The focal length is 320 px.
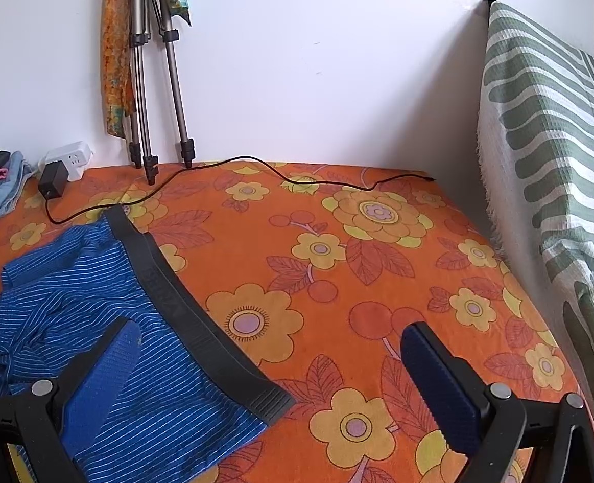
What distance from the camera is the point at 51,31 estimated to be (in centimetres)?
35.2

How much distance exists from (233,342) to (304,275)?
11.7cm

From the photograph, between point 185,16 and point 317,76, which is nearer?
point 185,16

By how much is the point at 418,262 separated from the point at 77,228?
0.46 meters

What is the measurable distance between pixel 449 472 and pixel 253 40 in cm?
62.0

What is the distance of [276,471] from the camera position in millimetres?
181

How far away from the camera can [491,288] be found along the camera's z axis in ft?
1.17

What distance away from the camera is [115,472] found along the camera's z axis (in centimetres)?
14.7

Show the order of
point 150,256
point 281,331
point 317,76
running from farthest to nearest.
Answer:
1. point 317,76
2. point 150,256
3. point 281,331

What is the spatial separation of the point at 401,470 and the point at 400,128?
0.57 meters

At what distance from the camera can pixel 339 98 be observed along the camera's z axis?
53.3 cm

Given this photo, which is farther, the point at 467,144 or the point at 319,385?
the point at 467,144

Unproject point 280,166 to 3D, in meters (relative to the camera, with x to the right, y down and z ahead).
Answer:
(-0.030, -0.140, 0.579)

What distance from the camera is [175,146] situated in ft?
1.81

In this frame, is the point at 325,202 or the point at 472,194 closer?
the point at 325,202

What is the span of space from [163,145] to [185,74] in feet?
0.48

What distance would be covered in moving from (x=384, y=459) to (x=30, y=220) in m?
0.58

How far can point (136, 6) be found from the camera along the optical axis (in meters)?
0.33

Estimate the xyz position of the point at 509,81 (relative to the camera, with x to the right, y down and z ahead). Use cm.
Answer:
(37.9, -27.0, 40.2)

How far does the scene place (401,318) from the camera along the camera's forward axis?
0.31m

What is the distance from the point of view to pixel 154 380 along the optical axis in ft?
0.73

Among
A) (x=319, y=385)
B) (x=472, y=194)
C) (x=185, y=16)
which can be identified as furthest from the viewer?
(x=472, y=194)

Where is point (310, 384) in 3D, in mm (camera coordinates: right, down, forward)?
(13, 119, 244)
